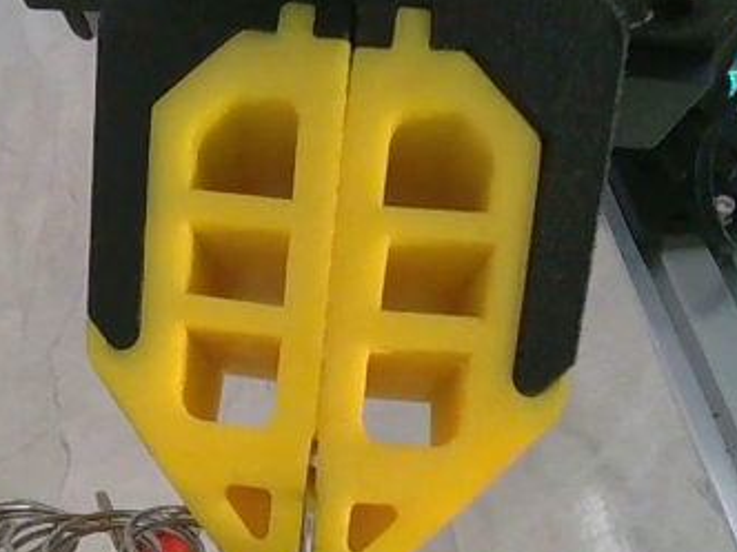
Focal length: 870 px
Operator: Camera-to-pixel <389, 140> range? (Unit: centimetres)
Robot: 9.0
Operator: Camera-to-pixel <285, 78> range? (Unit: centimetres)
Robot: 8.8
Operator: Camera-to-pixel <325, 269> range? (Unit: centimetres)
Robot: 8.9
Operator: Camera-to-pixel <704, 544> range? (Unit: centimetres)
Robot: 31.2
